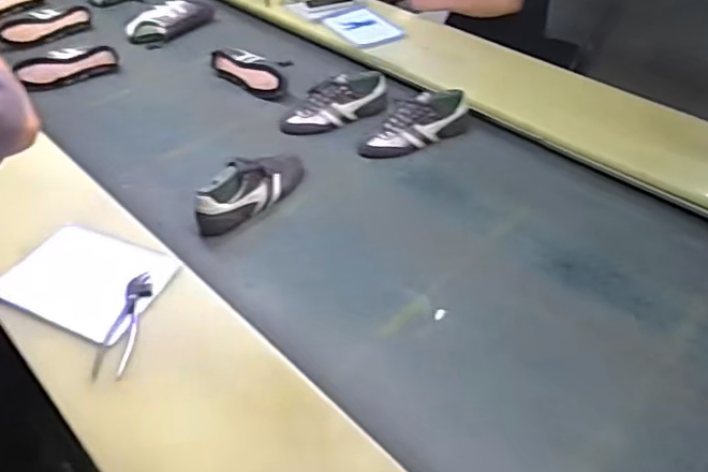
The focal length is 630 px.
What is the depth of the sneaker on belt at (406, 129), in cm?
145.2
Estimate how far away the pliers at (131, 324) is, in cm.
98.5
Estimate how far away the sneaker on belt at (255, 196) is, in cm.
128.8
